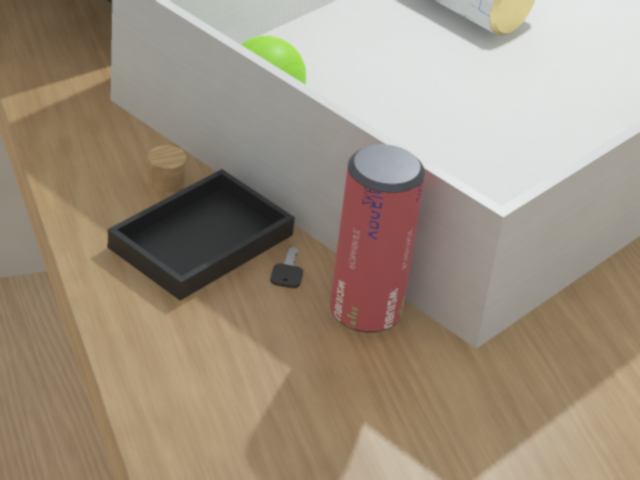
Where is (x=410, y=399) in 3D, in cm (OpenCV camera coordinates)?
(6.2, 11.0, 116.1)

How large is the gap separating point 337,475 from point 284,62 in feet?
1.306

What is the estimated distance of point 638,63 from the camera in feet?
5.007

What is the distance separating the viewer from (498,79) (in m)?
1.483

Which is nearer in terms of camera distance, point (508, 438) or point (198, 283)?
point (508, 438)

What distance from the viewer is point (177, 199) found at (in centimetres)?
128.6

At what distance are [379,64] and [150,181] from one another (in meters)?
0.272

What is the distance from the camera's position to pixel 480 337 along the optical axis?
1204 mm

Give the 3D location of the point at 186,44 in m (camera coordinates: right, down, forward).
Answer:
(-0.103, -0.151, 1.304)

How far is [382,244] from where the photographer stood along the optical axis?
115.5cm

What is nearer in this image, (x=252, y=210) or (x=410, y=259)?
(x=410, y=259)

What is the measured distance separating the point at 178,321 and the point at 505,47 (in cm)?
48.1

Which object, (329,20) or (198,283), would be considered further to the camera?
(329,20)

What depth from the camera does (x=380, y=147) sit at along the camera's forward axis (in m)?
1.159

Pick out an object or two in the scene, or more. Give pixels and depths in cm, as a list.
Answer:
- can (376, 237): 115.2 cm

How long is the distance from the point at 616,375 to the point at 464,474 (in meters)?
0.157

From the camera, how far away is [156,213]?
1275 mm

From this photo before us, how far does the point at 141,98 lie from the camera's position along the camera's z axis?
1.376 metres
